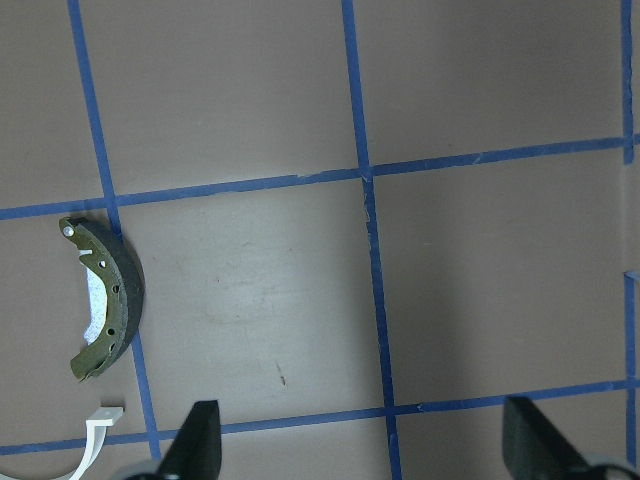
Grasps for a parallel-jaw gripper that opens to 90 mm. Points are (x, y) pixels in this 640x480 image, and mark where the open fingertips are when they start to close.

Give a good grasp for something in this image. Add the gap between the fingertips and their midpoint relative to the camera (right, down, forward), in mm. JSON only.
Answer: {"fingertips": [[82, 297], [151, 297]], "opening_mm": 66, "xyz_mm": [-196, 53, 441]}

